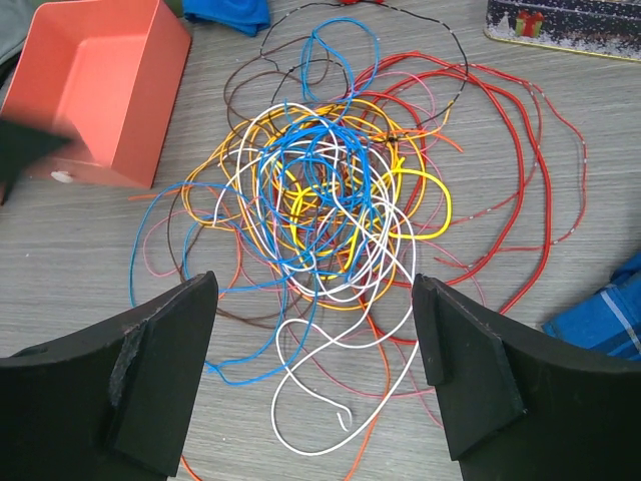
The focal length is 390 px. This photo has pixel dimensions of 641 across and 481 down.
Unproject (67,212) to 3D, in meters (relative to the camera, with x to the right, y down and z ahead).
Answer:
(-0.294, -0.031, 0.449)

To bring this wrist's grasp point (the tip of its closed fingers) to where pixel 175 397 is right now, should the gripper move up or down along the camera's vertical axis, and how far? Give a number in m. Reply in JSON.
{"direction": "down", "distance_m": 0.027}

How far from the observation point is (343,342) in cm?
32.4

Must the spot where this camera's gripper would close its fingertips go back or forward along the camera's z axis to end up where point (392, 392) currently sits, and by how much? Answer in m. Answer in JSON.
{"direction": "forward", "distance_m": 0.140}

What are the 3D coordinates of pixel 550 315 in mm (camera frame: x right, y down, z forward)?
(167, 55, 284)

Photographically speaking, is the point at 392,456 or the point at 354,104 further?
the point at 354,104

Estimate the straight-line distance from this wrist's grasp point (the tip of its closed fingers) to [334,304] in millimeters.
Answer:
187

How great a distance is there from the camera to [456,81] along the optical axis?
346 millimetres

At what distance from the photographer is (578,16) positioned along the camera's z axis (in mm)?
288

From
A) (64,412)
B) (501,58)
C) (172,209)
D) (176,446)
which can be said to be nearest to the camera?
(64,412)

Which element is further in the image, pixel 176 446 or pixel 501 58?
pixel 501 58

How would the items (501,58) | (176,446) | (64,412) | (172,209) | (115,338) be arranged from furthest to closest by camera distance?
(172,209) > (501,58) > (176,446) > (115,338) > (64,412)

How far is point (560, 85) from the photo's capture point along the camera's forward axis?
1.043ft

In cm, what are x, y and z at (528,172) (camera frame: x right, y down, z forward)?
(16.4, -5.4, 31.0)

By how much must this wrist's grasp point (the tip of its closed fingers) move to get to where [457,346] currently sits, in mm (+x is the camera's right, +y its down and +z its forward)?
(41, 12, -40)

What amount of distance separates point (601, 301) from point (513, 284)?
58 millimetres

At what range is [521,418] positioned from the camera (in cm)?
7.4

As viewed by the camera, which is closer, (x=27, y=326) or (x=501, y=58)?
(x=501, y=58)

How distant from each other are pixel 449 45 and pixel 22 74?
46.8cm

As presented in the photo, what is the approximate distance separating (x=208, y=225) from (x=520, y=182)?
0.281 metres

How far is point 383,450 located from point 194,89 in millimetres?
401

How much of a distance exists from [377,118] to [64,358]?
0.335 m

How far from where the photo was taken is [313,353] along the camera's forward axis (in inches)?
12.93

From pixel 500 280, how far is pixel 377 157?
0.144 meters

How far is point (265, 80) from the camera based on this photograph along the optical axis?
40.7cm

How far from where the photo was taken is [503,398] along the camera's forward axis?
0.081 m

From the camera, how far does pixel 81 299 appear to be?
16.31 inches
